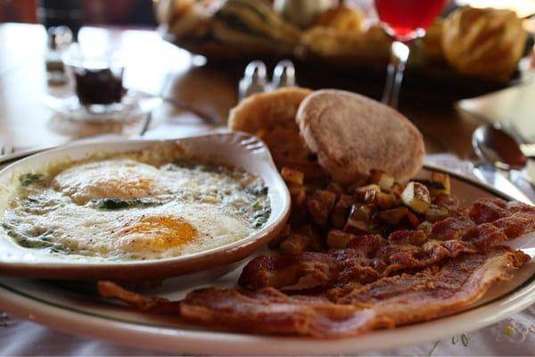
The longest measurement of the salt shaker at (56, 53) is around 7.0 centimetres.
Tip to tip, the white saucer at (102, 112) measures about 11.6 centimetres.
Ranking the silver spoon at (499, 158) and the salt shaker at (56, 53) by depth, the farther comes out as the salt shaker.
